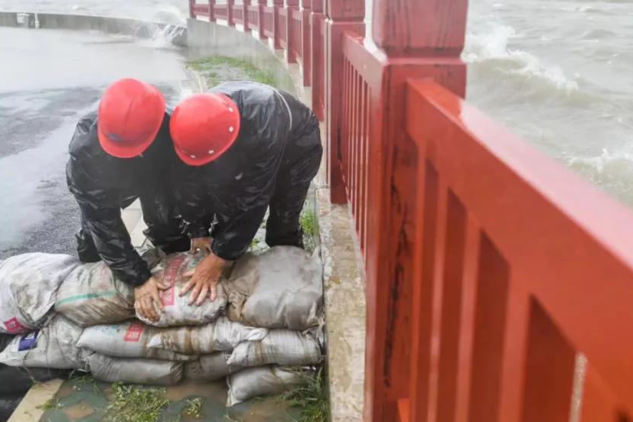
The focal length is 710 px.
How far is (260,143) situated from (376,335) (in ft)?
5.15

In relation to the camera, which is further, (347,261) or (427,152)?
(347,261)

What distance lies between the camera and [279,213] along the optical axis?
12.7 ft

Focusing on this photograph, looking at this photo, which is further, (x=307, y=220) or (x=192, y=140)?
(x=307, y=220)

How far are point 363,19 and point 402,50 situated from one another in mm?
2239

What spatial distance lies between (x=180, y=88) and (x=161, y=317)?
10.3 m

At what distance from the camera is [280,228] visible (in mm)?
3886

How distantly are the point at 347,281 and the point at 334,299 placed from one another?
0.17 m

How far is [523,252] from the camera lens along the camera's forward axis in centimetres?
79

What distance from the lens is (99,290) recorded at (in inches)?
125

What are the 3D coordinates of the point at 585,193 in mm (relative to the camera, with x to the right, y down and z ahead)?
(259, -17, 692)

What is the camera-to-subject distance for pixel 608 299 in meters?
0.58

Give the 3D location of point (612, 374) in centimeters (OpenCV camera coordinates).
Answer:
(24, 13, 58)

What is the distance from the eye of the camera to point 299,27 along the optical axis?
322 inches

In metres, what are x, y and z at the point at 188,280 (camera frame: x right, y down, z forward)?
(-0.58, 0.32, 3.18)

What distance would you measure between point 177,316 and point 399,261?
1.64 m

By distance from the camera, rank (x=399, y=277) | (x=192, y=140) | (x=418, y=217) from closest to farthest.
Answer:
1. (x=418, y=217)
2. (x=399, y=277)
3. (x=192, y=140)

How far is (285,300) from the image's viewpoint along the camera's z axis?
3.05 metres

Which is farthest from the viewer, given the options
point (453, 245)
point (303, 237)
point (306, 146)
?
point (303, 237)

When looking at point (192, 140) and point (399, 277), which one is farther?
point (192, 140)

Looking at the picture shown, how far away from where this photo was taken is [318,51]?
5.08 m

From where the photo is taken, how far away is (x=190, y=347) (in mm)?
3102

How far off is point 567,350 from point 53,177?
7.26 metres
